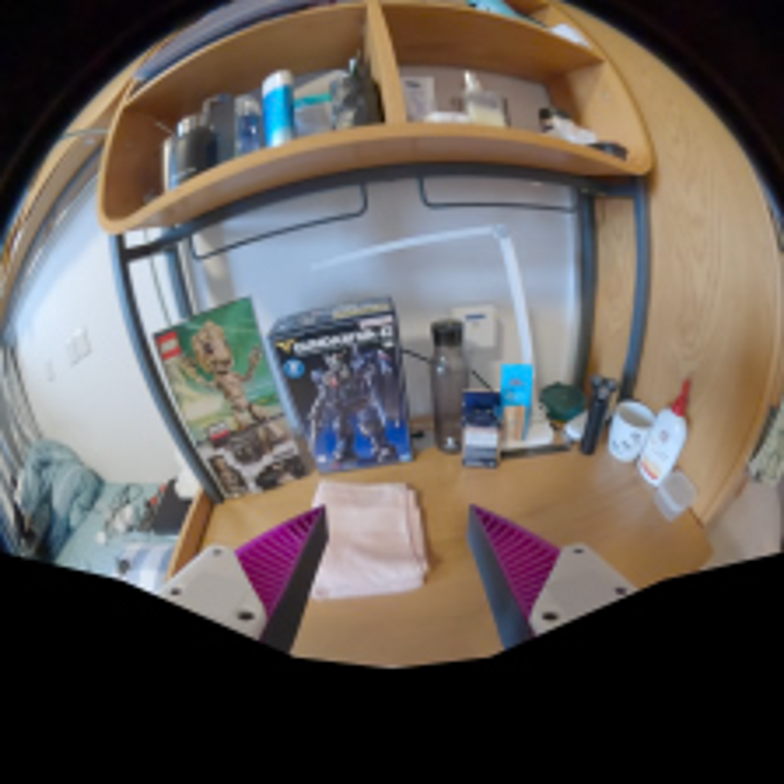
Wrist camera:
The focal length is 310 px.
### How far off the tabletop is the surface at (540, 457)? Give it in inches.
About 0.0 inches.

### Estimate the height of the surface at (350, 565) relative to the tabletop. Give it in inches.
About 2.0 inches.

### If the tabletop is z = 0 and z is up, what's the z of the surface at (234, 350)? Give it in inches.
About 11.5 inches.

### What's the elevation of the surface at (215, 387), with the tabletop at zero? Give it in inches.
About 9.5 inches.

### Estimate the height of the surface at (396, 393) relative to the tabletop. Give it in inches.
About 6.6 inches.

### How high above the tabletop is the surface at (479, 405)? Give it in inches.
About 4.8 inches.

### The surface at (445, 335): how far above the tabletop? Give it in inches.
About 9.7 inches.

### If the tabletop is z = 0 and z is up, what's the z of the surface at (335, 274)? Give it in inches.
About 14.0 inches.

